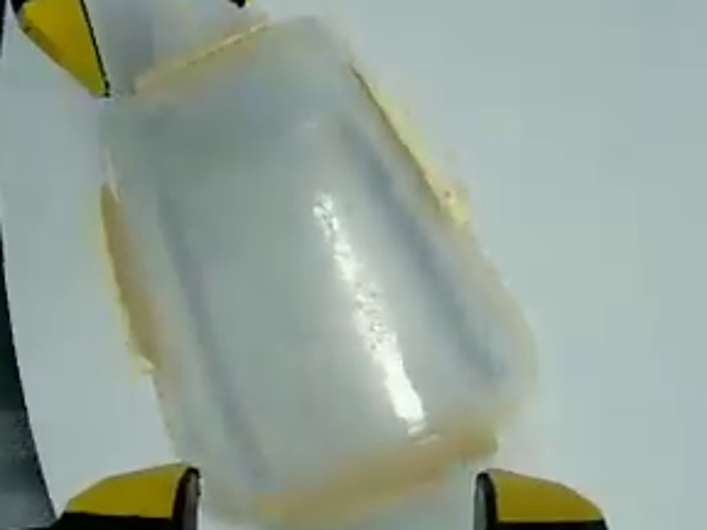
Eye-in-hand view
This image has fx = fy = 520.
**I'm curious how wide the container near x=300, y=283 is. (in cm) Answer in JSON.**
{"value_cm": 15.6}

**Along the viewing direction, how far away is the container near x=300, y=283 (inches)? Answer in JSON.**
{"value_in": 9.1}

